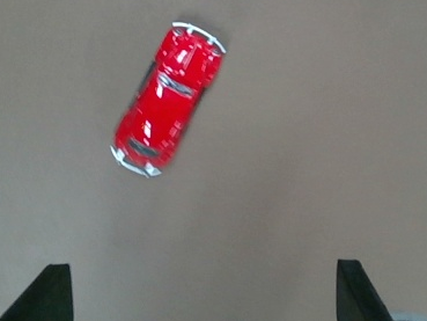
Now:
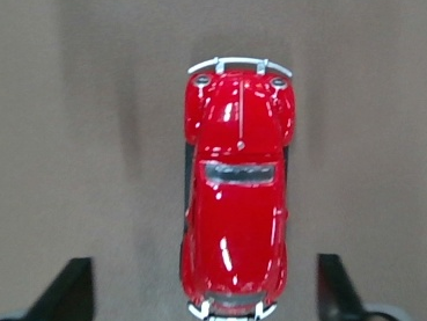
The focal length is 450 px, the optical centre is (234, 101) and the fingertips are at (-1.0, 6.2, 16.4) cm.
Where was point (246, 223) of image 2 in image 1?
[166, 113]
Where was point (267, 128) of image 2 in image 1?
[199, 72]
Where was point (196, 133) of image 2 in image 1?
[161, 57]
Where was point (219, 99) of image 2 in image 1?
[181, 46]
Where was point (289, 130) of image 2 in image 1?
[210, 80]
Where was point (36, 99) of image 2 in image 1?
out of view
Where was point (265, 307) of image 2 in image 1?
[153, 170]
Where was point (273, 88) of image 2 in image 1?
[212, 54]
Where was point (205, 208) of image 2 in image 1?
[150, 95]
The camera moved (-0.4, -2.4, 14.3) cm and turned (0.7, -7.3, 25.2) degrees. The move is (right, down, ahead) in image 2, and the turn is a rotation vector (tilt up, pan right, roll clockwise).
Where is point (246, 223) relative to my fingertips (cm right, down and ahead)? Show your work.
Same point in image 1: (166, 113)
Lens distortion: small
With the camera's turn undone = (166, 113) rotated by (-0.7, 7.3, -25.2) degrees = (235, 133)
Disparity in y = 133 - 223 = -90 px
Pixels from centre = 133 - 101 = 32 px
Depth = (focal length · move down - pixels from centre · move ahead) / disparity = (450 · (-2.4) - 32 · 14.3) / (-90) = (-1080 - 457.6) / (-90) = -1537.6 / (-90) = 17.1 cm
Right of the camera = (x - centre x) · depth / focal length = (246 - 234) · 17.1 / 450 = 0.5 cm
Down from the camera = (y - centre y) · depth / focal length = (223 - 101) · 17.1 / 450 = 4.6 cm
From the fingertips = (right, down, depth) - fingertips = (0.5, 4.6, 17.1) - (-1.0, 6.2, 16.4) = (1.5, -1.6, 0.7) cm
If I closed now, would that point be between the fingertips? maybe
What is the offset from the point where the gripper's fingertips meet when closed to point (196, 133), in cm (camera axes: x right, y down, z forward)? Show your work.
Same point in image 1: (161, 57)
Lens distortion: small
With the camera's turn undone = (161, 57) rotated by (-0.7, 7.3, -25.2) degrees = (207, 85)
Disparity in y = 85 - 133 = -48 px
Pixels from centre = 85 - 101 = -16 px
Depth = (focal length · move down - pixels from centre · move ahead) / disparity = (450 · (-2.4) - (-16) · 14.3) / (-48) = (-1080 - (-228.8)) / (-48) = -851.2 / (-48) = 17.7 cm
Right of the camera = (x - centre x) · depth / focal length = (196 - 234) · 17.7 / 450 = -1.5 cm
Down from the camera = (y - centre y) · depth / focal length = (133 - 101) · 17.7 / 450 = 1.3 cm
From the fingertips = (right, down, depth) - fingertips = (-1.5, 1.3, 17.7) - (-1.0, 6.2, 16.4) = (-0.5, -4.9, 1.3) cm
If I closed now, would that point be between the fingertips? no
